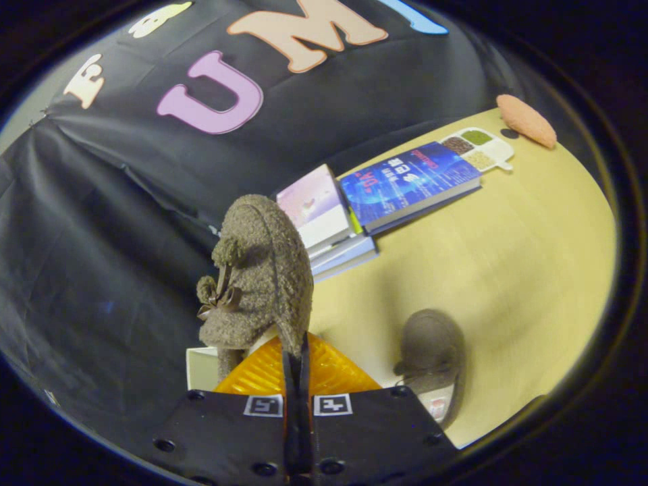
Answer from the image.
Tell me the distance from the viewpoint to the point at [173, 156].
Its depth is about 25.3 inches.
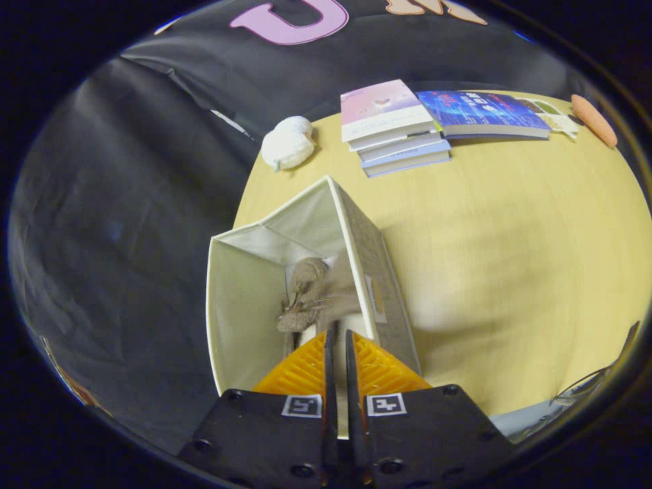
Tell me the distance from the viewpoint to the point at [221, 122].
Its depth is about 27.5 inches.
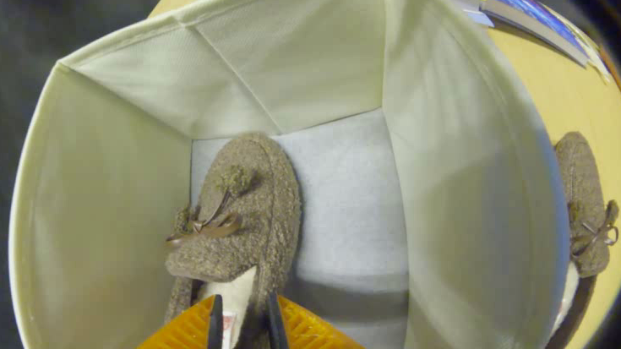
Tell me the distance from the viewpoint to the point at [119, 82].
Its depth is about 5.5 inches.
